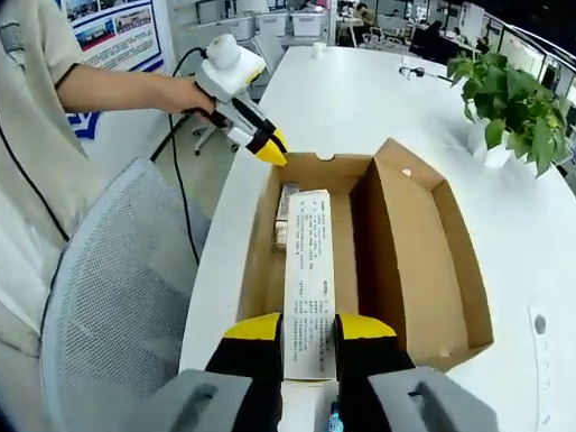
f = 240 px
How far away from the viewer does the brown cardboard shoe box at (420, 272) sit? About 9.5 inches
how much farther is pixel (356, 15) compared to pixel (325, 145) About 125.2 inches
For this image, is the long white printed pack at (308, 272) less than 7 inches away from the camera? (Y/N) Y
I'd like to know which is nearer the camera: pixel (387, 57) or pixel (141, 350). Pixel (141, 350)
